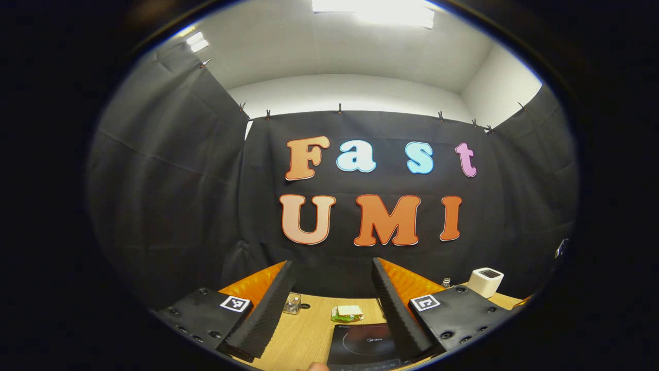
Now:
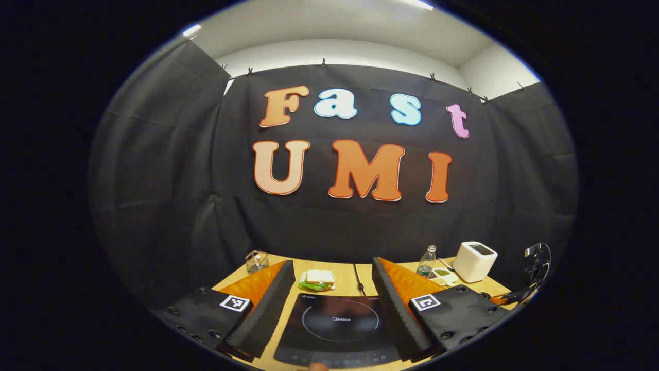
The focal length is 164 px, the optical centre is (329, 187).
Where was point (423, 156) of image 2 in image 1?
[437, 202]
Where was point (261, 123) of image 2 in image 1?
[287, 176]
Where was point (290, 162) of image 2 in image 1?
[317, 215]
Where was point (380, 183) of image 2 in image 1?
[400, 231]
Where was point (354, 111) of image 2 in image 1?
[373, 164]
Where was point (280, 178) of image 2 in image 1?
[308, 230]
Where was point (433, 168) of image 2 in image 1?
[446, 211]
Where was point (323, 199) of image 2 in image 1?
[348, 247]
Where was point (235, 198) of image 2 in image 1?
[262, 244]
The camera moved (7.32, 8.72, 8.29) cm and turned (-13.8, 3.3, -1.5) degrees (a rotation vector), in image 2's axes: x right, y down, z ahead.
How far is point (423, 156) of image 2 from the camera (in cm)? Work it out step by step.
In image 1: (437, 202)
Lens distortion: too large to triangulate
Estimated depth ~ 68.4 cm
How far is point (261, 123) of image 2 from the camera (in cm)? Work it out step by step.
In image 1: (287, 176)
Lens distortion: too large to triangulate
Estimated depth ~ 77.0 cm
